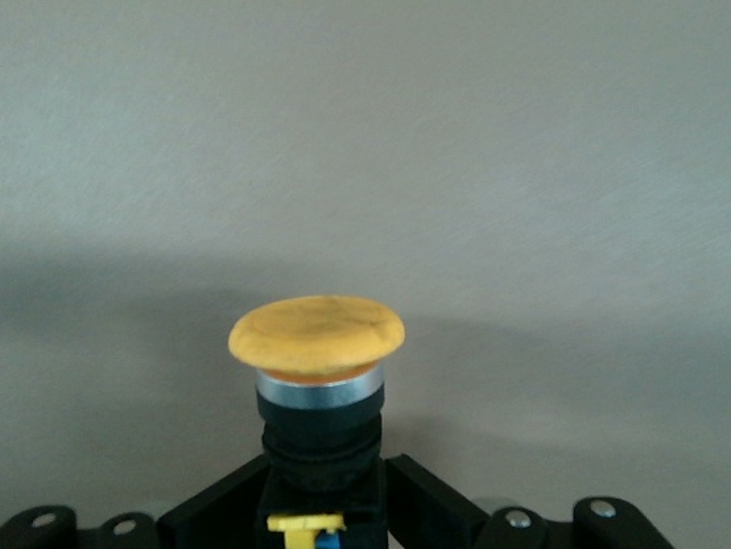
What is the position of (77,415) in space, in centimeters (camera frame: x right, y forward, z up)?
(-11.2, 19.8, -5.5)

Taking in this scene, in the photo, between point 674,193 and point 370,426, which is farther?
point 674,193

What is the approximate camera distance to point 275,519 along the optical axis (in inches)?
4.26

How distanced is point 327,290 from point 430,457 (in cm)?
7.6

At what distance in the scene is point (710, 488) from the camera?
196mm

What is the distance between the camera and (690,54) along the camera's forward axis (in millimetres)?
189

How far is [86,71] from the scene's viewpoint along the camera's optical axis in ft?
0.632

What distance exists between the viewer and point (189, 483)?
196 millimetres

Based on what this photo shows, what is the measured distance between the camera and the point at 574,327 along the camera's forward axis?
194 mm

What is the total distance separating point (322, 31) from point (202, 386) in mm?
142

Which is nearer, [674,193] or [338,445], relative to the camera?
[338,445]

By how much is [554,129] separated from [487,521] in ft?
0.464

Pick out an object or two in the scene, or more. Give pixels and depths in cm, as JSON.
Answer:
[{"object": "round orange cap", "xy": [318, 337], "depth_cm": 11.1}]

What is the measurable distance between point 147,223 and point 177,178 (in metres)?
0.021

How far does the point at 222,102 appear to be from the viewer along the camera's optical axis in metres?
0.192

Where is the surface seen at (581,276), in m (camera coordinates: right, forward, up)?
(0.082, 0.193, -0.001)

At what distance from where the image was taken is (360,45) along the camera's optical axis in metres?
0.190
